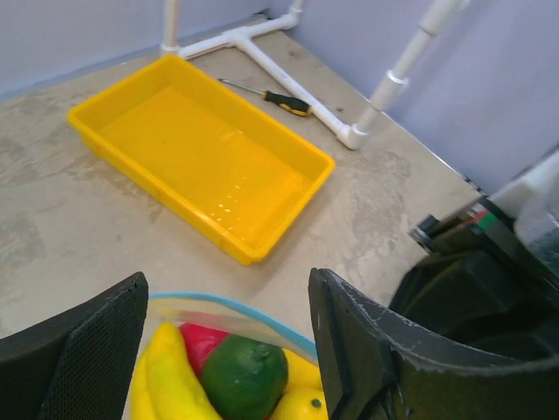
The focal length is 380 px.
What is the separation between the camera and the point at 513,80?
71.5 centimetres

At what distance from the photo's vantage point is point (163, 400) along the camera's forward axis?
24.9cm

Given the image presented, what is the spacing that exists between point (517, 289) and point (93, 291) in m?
0.478

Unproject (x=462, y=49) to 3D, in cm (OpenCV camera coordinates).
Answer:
(35.1, -30.9, 74.6)

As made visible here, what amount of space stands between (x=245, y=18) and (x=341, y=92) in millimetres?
332

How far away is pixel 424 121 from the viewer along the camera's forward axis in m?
0.871

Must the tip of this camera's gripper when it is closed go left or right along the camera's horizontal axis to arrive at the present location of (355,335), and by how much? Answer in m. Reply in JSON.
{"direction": "right", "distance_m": 0.036}

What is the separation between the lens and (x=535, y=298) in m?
0.140

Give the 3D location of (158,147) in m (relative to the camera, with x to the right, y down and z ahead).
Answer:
(-0.208, -0.107, 0.632)

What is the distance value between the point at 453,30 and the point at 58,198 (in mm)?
765

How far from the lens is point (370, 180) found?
0.734 m

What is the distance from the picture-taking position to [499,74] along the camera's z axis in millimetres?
726

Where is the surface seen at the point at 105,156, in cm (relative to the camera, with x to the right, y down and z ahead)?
(-27.2, -8.4, 56.6)

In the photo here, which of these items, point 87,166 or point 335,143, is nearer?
point 87,166

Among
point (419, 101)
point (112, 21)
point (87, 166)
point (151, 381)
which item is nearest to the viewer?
point (151, 381)

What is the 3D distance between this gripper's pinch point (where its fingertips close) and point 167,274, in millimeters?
402

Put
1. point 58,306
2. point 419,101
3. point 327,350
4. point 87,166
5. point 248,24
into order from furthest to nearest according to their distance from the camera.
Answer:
point 248,24, point 419,101, point 87,166, point 58,306, point 327,350

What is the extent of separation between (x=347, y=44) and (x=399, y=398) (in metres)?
0.950

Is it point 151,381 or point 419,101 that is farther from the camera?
point 419,101

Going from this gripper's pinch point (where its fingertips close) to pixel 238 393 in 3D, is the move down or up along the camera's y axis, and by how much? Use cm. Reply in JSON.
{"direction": "down", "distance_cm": 10.1}

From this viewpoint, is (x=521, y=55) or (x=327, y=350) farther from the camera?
(x=521, y=55)

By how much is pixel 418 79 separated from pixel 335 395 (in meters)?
0.849

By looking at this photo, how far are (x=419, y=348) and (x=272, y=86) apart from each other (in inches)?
31.08

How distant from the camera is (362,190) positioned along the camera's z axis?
0.714 m

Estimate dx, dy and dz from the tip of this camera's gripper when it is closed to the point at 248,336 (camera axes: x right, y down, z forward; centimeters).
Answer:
(-0.6, 7.2, 14.1)

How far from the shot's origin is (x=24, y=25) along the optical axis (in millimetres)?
572

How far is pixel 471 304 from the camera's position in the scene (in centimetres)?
14.6
